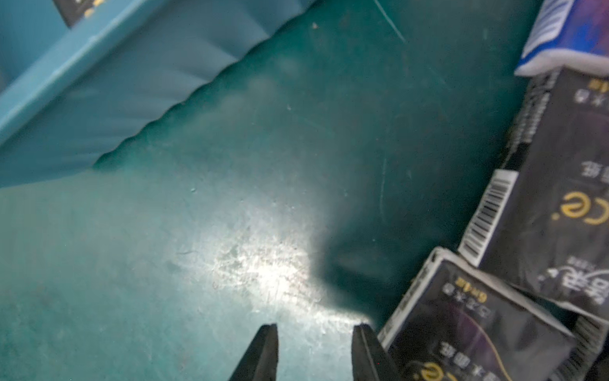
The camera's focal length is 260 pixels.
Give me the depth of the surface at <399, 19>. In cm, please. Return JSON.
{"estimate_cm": 10.7}
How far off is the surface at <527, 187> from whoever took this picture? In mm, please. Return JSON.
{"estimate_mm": 85}
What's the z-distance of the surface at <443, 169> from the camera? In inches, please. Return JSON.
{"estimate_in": 4.3}
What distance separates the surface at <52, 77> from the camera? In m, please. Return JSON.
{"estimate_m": 0.071}
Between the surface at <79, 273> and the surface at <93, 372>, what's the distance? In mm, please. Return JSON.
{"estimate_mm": 60}
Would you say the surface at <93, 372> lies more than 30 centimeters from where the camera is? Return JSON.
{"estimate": false}
